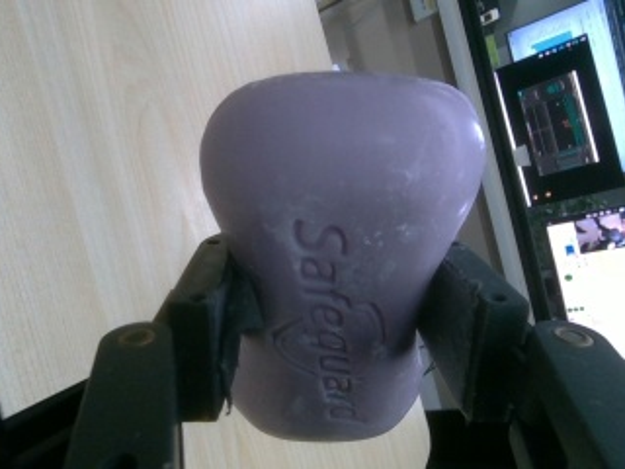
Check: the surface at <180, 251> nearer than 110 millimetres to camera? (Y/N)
N

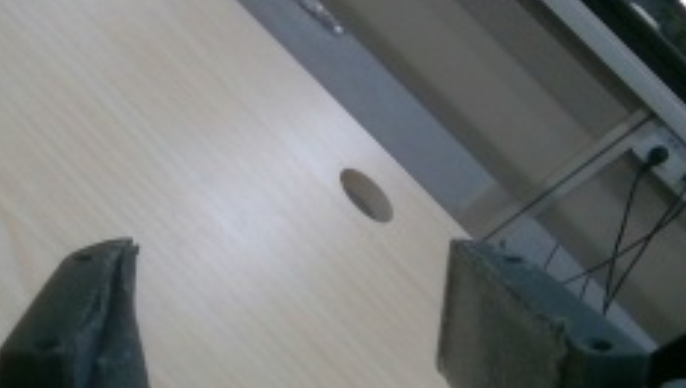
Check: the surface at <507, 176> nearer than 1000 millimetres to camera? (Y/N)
N

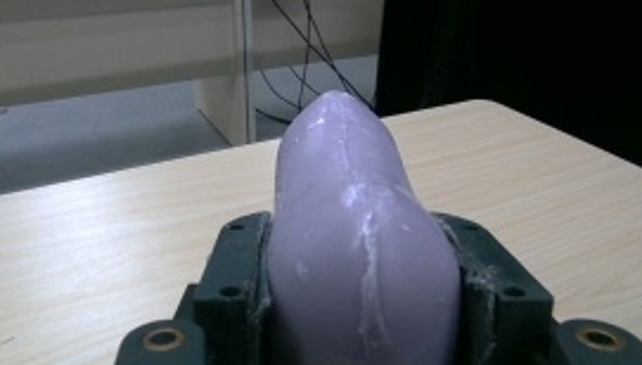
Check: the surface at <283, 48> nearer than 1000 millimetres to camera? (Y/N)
N

